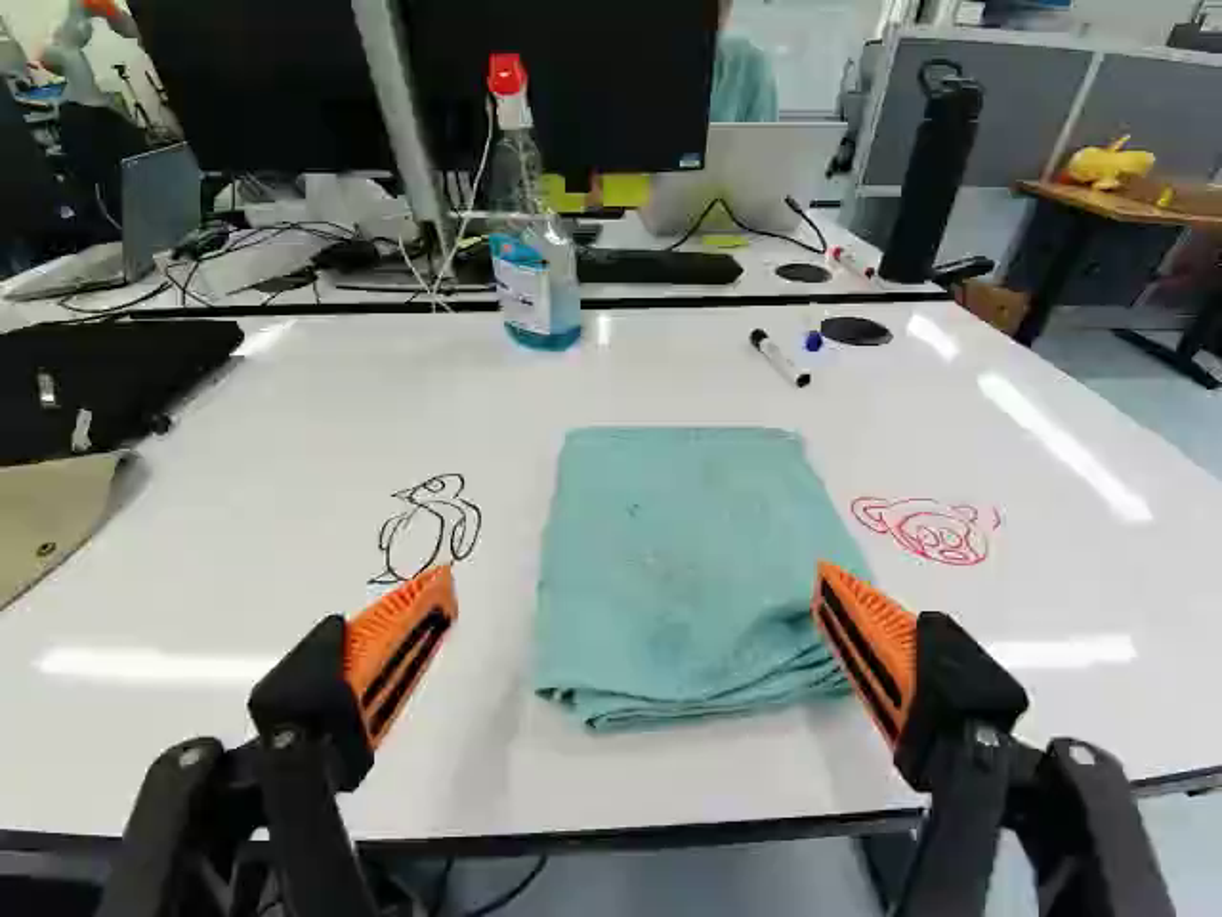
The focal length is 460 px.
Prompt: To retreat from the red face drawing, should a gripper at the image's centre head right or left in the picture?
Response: left

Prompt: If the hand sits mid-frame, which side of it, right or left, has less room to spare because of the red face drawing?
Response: right

